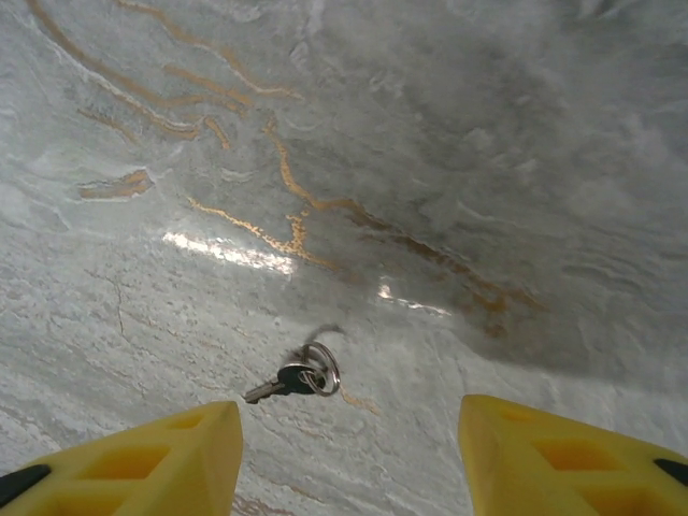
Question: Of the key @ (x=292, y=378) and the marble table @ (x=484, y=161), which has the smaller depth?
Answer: the marble table

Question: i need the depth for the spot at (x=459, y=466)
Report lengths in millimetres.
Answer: 123mm

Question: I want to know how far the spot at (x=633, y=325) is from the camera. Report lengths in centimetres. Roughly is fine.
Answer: 10cm

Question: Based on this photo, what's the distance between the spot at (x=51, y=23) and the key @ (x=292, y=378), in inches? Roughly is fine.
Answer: 4in

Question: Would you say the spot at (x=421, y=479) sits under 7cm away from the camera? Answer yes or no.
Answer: no

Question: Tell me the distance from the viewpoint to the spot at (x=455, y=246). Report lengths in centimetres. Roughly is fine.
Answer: 10cm

